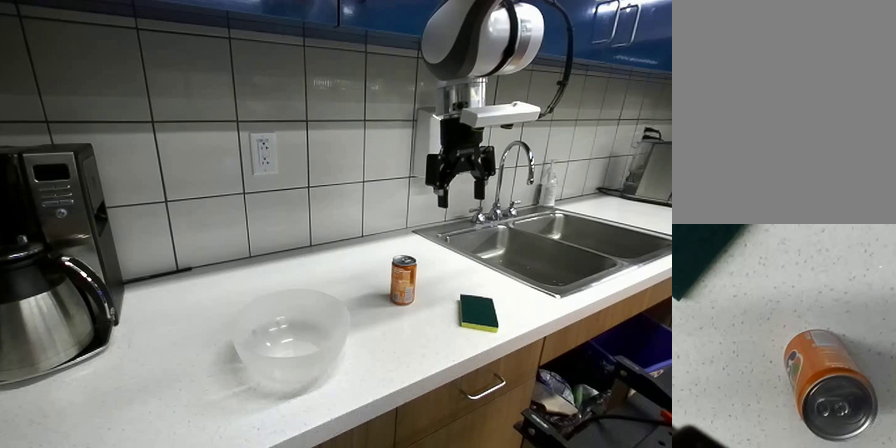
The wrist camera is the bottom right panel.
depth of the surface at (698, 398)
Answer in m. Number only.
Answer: 0.441
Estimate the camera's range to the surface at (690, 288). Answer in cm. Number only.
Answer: 40.6
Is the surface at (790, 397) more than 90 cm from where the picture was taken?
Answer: no
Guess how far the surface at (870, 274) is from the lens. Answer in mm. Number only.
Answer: 422
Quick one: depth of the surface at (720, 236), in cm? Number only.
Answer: 38.3
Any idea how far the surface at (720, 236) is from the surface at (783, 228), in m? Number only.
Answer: 0.057
